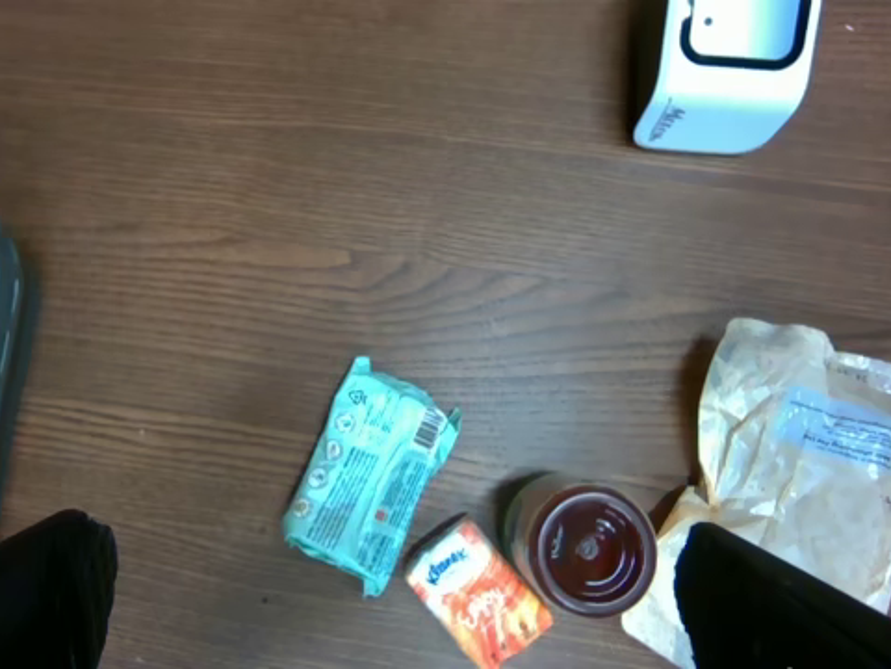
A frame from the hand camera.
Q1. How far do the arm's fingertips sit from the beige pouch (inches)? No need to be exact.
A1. approximately 13 in

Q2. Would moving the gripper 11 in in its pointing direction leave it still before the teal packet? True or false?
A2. false

